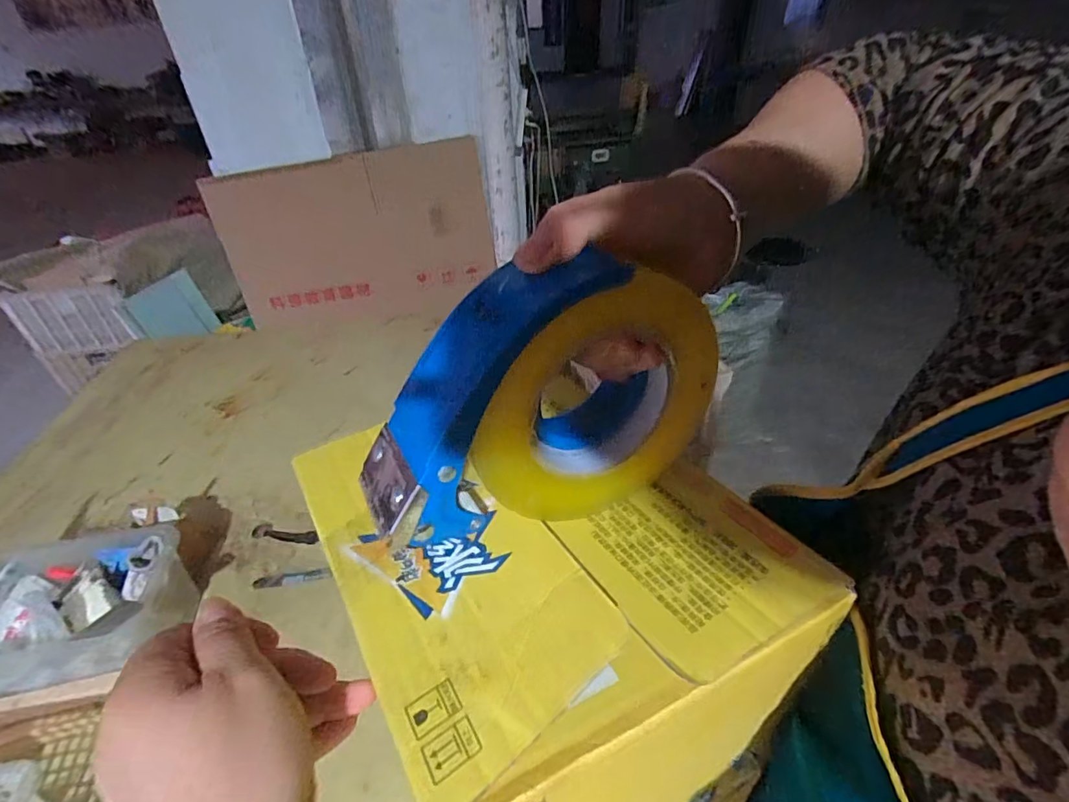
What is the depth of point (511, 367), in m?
0.221
